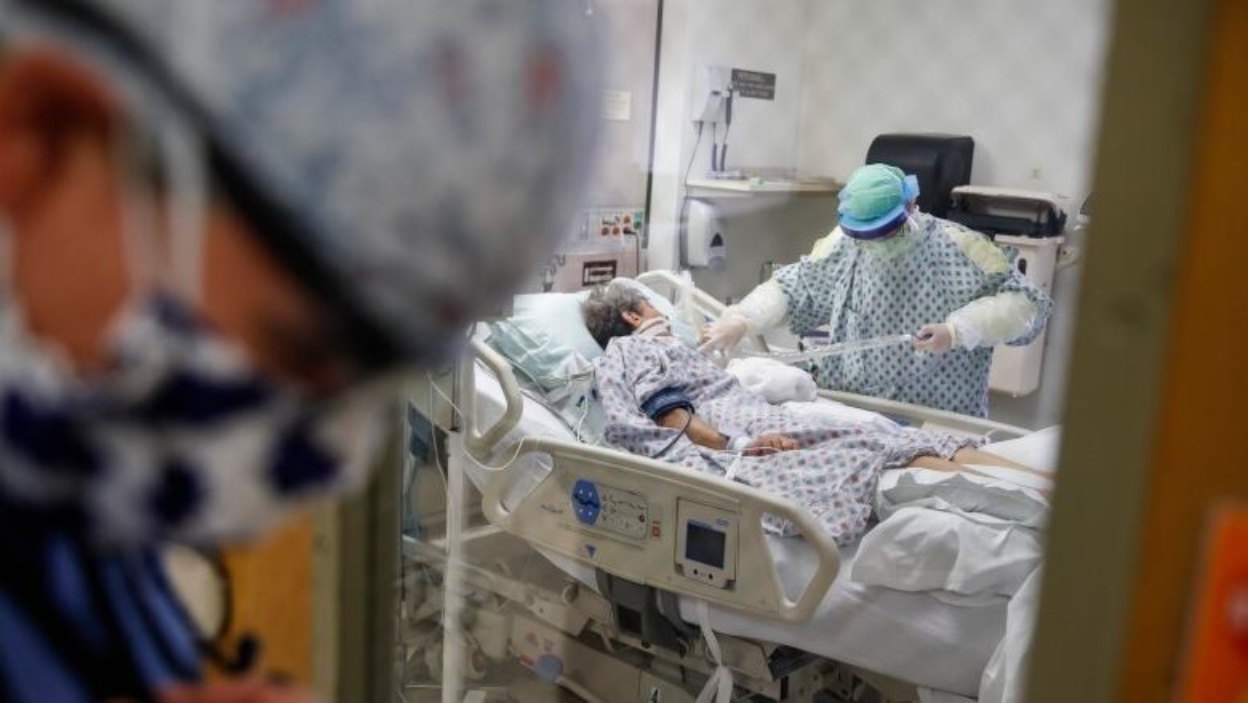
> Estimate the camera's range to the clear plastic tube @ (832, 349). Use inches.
186.6 inches
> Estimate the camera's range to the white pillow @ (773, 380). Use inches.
185.4 inches
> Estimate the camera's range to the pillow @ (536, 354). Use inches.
180.4 inches
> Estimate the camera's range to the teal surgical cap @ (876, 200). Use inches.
177.8 inches
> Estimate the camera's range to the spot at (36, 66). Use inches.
80.8 inches
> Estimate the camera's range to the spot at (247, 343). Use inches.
81.7 inches
